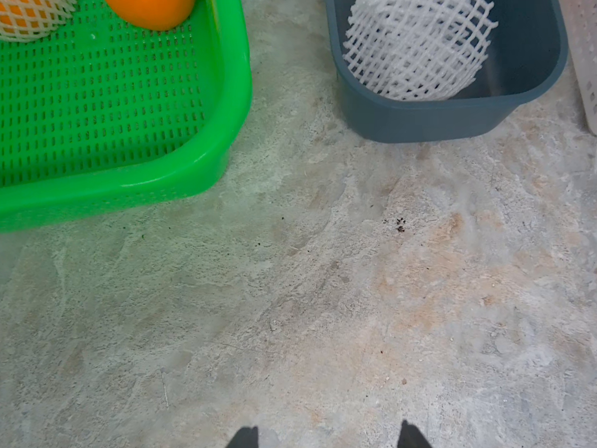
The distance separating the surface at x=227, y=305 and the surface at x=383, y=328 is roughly 11.6 centimeters.
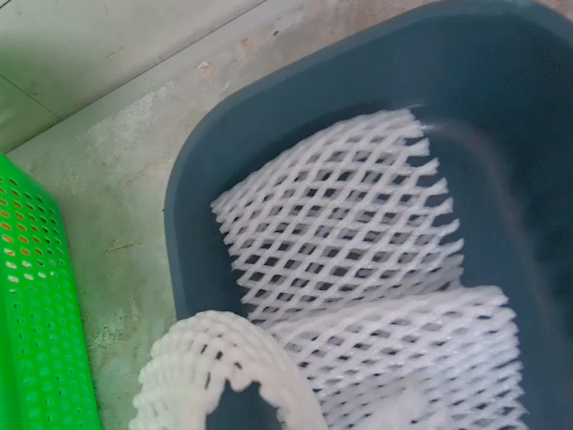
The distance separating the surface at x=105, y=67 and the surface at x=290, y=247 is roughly 20.9 centimeters.
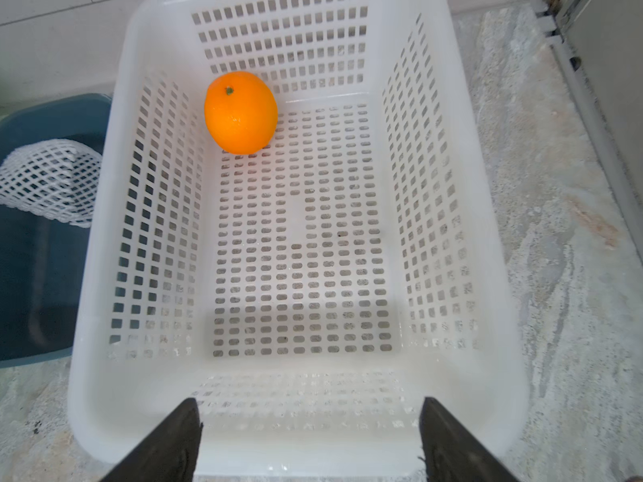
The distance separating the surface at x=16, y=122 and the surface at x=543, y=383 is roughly 56.5 centimeters.
